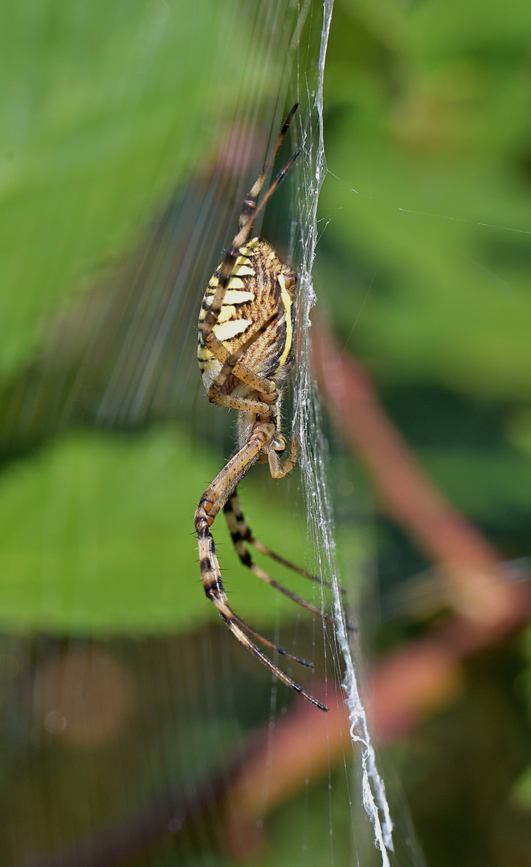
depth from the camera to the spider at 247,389 6.1cm
